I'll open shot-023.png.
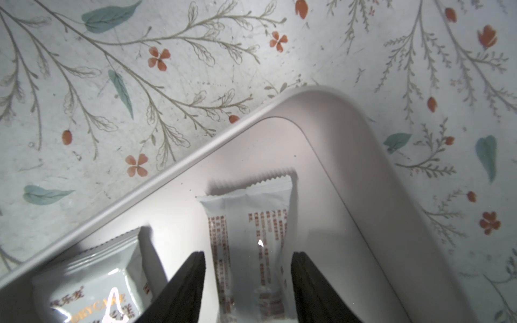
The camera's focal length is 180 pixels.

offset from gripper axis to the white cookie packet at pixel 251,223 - Left 0.0 cm; up 1.2 cm.
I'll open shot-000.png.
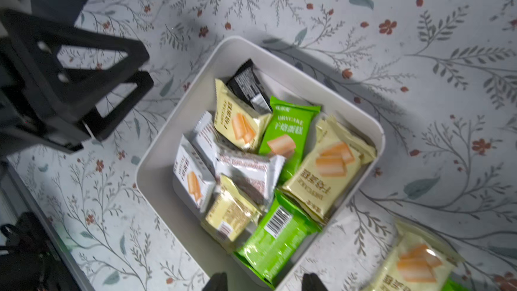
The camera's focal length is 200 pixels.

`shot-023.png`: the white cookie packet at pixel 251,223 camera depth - 10.1 cm.
